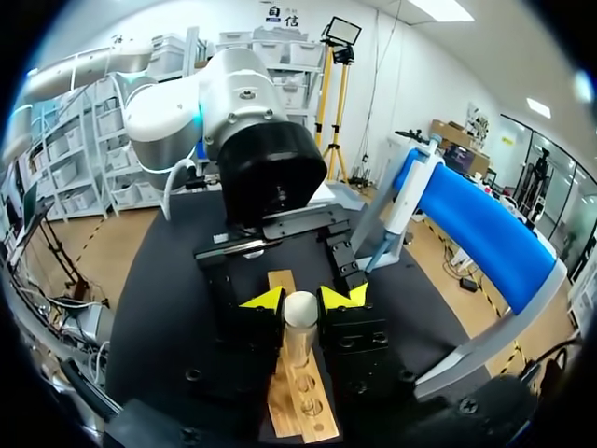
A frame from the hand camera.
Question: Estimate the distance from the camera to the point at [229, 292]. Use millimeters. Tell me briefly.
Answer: Around 129 millimetres.

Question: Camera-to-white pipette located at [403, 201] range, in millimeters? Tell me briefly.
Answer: It's roughly 225 millimetres from the lens.

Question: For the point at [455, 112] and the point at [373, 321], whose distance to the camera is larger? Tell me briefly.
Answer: My answer is the point at [455, 112].

